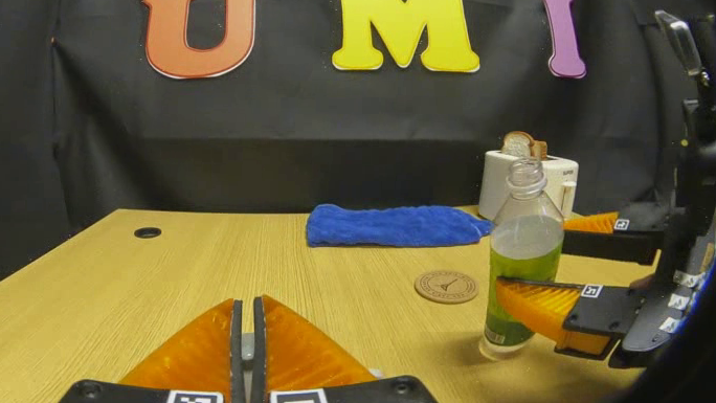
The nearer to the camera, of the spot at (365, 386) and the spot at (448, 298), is the spot at (365, 386).
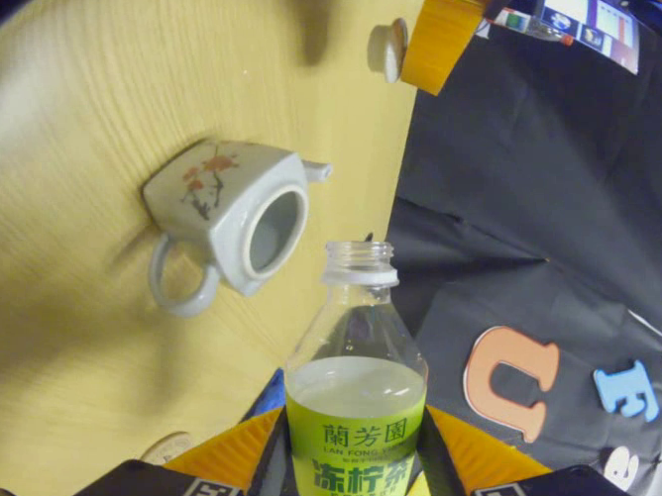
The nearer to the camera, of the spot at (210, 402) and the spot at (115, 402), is the spot at (115, 402).
